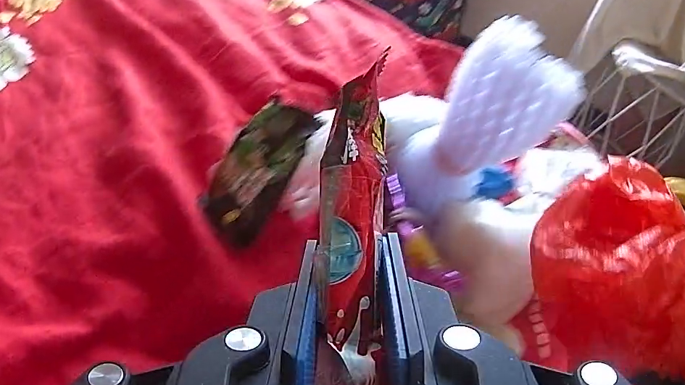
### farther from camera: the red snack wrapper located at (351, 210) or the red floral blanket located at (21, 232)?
The red floral blanket

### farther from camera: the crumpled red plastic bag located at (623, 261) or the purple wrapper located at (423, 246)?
The purple wrapper

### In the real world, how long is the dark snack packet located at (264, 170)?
74 millimeters

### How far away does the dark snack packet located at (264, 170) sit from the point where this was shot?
215 millimeters

